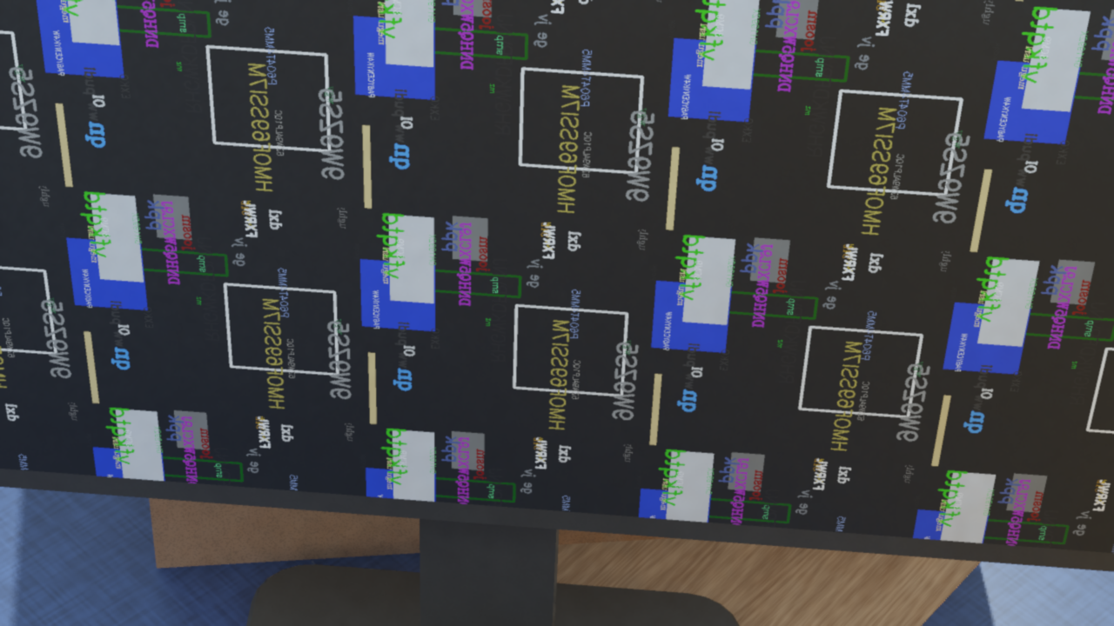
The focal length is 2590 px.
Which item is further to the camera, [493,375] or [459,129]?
[493,375]

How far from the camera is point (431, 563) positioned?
1.05 meters

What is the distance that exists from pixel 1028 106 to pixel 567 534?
1.324 ft

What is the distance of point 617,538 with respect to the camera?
3.948 feet

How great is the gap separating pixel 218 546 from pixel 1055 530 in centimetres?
39.1

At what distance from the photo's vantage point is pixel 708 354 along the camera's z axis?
95.2cm

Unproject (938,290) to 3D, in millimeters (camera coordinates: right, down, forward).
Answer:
(136, -8, 923)

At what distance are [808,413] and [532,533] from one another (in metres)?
0.14

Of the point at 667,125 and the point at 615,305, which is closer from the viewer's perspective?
the point at 667,125

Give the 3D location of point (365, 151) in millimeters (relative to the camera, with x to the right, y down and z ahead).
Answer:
(-67, -56, 900)

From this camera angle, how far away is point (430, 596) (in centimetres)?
106.7

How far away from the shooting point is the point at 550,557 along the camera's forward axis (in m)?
1.05

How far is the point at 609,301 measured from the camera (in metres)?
0.94

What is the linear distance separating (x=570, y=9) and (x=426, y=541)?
0.28m

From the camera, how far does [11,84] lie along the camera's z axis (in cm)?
89.3

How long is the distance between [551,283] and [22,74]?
0.20 metres

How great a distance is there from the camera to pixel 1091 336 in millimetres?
932

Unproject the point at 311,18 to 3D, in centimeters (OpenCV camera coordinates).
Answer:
(-8.2, -9.8, 86.4)

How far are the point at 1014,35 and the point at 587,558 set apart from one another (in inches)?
16.79

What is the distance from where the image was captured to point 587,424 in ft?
3.22
